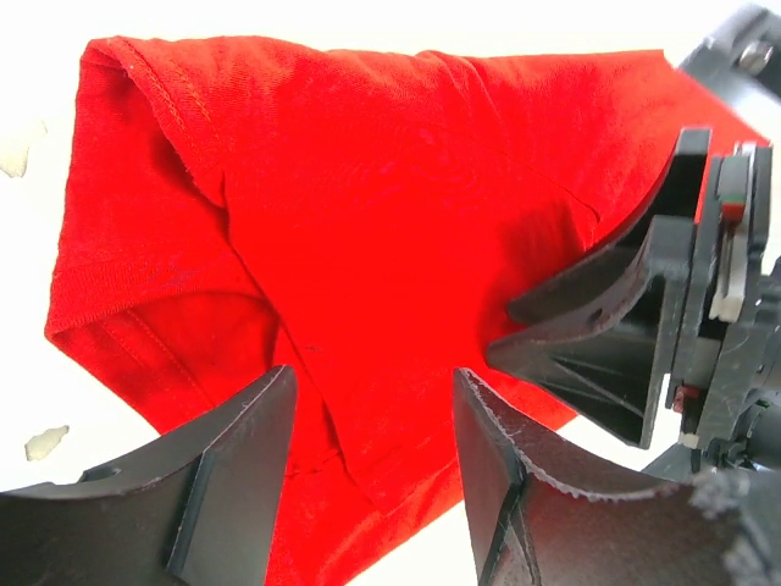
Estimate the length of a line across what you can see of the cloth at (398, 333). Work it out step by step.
True span ≈ 23.2 cm
Edge pixels: (391, 548), (408, 56)
Apparent span = sqrt((408 - 391)^2 + (548 - 56)^2) = 492 px
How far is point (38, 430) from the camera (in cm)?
15.8
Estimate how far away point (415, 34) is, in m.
0.198
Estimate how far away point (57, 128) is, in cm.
14.2
